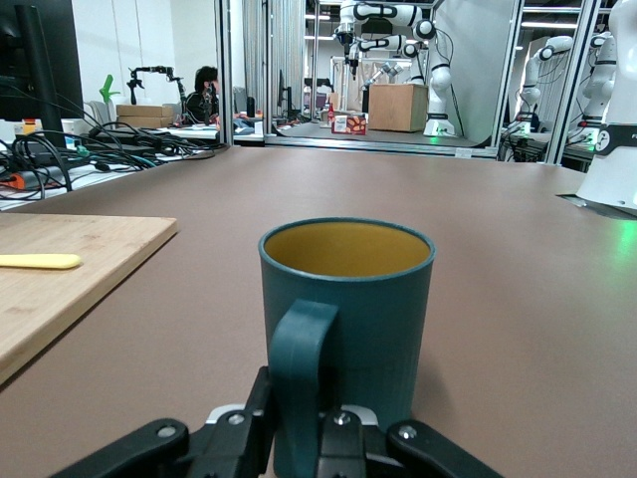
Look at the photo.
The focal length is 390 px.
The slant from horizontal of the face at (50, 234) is 1°.
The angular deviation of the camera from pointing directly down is 71°.
